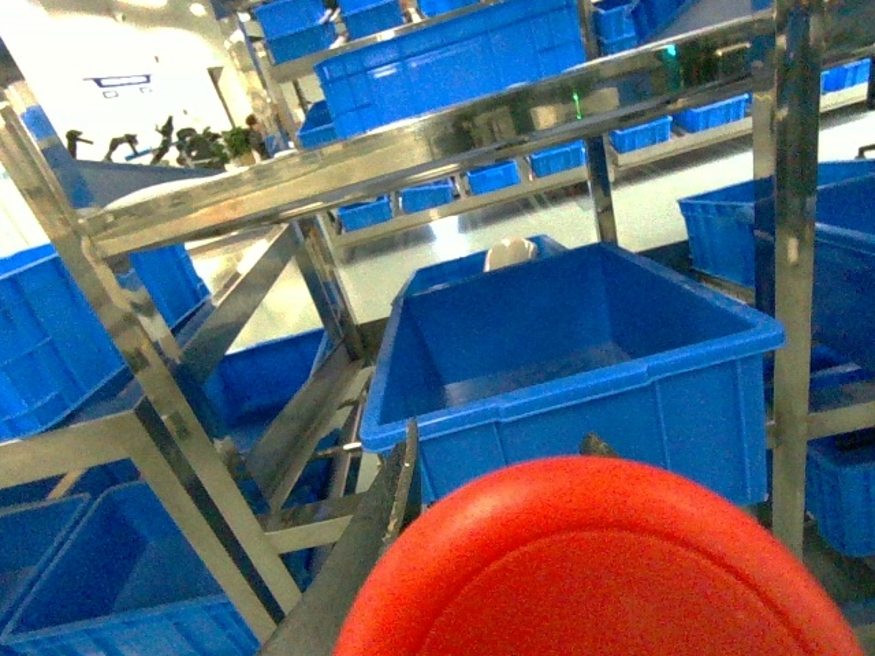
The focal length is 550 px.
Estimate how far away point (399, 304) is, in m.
0.85
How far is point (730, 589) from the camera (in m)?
0.07
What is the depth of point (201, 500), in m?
0.67
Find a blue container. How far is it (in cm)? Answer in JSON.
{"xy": [663, 388], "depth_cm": 43.7}
